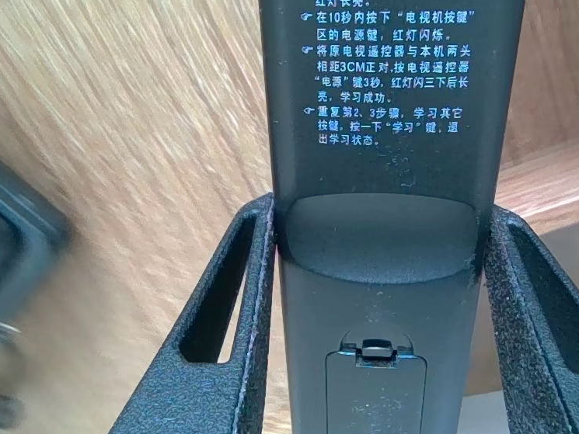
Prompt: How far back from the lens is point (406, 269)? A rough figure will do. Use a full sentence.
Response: Measured from the camera, point (406, 269) is 11 centimeters away.

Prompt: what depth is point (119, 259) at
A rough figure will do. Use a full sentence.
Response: The range from the camera to point (119, 259) is 26 centimeters.

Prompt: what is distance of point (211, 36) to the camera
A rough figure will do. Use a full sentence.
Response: From the viewpoint of this photo, point (211, 36) is 22 centimeters away.

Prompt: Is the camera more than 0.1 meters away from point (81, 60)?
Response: Yes.

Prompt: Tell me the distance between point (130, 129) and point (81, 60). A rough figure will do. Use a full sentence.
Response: From point (130, 129) to point (81, 60) it is 4 centimeters.

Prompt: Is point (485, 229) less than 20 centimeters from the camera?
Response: Yes.

